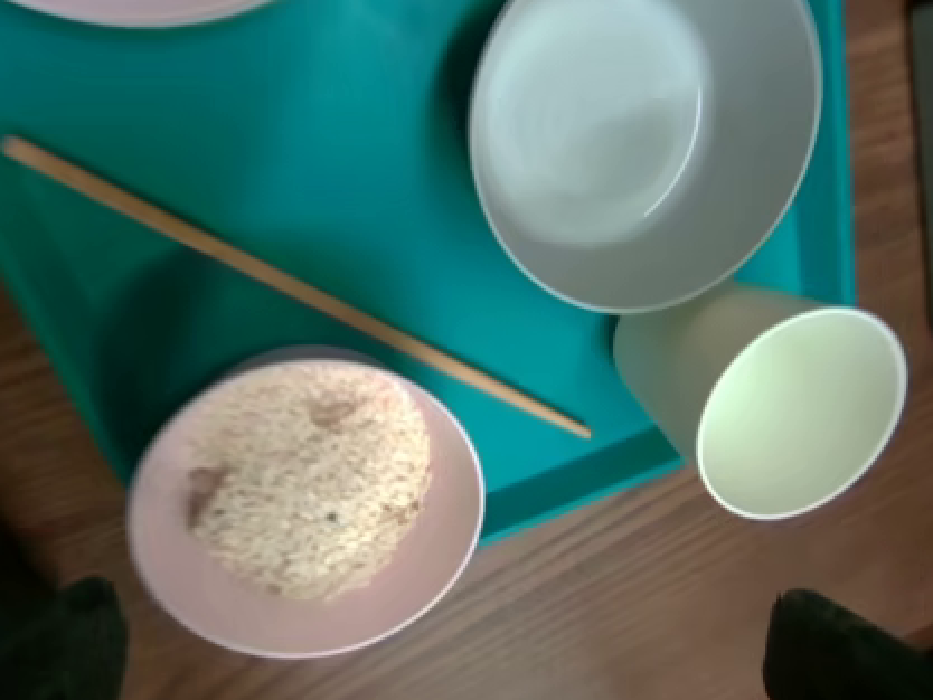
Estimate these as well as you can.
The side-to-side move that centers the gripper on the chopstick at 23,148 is 13.4 cm left.
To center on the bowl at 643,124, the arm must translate right.
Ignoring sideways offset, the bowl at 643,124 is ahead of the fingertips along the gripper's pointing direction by 21.1 cm.
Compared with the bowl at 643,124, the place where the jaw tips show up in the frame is lower.
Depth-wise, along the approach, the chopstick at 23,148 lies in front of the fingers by 16.2 cm.
